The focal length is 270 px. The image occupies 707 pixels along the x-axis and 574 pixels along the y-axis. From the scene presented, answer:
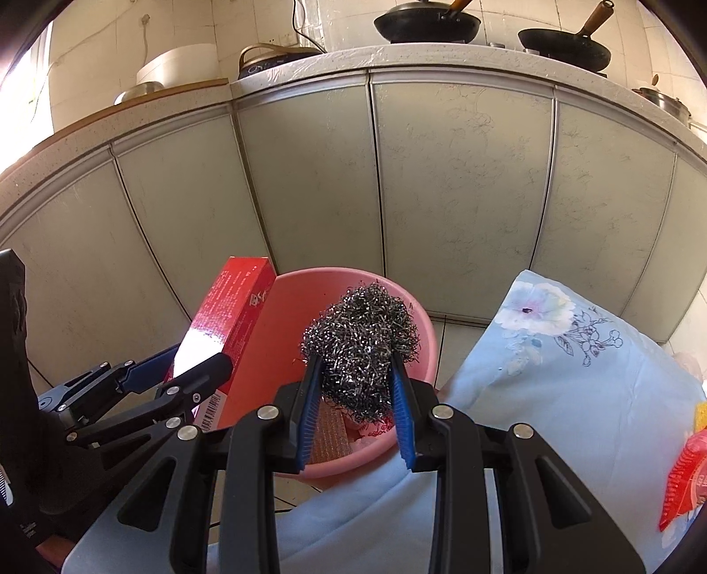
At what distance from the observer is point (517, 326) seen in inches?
8.50

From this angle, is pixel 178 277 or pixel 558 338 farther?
pixel 178 277

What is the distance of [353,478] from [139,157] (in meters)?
0.621

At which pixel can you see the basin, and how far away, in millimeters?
(287, 318), 327 millimeters

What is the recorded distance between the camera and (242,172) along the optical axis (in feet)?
2.202

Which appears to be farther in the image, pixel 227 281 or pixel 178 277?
pixel 178 277

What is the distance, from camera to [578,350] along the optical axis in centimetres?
17.6

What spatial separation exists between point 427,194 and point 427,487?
58.1 centimetres

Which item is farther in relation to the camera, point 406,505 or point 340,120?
point 340,120

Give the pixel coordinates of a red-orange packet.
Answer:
(682, 476)

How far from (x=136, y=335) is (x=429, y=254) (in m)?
0.727

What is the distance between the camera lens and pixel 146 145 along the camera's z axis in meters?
0.376

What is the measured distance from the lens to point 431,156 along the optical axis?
522mm

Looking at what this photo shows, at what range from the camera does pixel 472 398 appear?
17.1cm

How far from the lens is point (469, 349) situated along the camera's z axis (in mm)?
748

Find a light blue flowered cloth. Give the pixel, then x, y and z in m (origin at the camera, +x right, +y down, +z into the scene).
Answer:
(574, 375), at (0.187, 0.071, 0.166)

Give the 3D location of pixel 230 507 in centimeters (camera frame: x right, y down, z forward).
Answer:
(-2.5, 4.5, 3.9)

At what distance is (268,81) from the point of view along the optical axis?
48.5 centimetres

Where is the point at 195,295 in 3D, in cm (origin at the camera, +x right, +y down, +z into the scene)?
(-39.2, 0.8, 59.6)

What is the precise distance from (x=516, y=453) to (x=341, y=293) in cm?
27.1
